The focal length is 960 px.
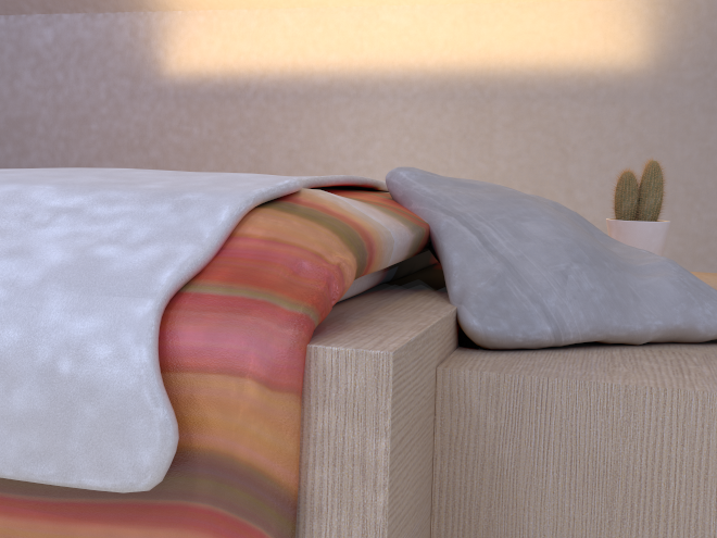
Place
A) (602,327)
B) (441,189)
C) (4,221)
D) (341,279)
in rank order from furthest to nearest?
(441,189) → (602,327) → (4,221) → (341,279)

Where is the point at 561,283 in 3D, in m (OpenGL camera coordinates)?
(0.26, -0.02, -1.27)

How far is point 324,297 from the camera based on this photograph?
0.97 meters

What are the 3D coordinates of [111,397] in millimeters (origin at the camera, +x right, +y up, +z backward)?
(-231, -120, -902)

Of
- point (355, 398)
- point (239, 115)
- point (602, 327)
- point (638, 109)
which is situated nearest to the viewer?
point (355, 398)

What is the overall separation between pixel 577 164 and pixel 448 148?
52 centimetres

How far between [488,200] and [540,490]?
51 centimetres

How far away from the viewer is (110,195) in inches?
43.1

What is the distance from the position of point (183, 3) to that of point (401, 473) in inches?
143

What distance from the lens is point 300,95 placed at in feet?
13.6

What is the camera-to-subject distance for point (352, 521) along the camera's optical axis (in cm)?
92

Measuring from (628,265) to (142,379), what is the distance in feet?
2.53

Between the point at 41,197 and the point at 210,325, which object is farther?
the point at 41,197

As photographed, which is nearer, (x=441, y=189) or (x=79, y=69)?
(x=441, y=189)

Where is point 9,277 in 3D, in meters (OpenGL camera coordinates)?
(-0.36, -0.01, -0.98)

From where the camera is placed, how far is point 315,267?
39.1 inches

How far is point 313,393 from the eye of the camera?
923 mm

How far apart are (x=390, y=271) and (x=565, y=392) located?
1.36 ft

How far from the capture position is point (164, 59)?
430 cm

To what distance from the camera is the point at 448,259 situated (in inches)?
51.5

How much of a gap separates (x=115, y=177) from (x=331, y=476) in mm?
500

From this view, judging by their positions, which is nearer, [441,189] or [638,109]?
[441,189]

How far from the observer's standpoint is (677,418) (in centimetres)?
104
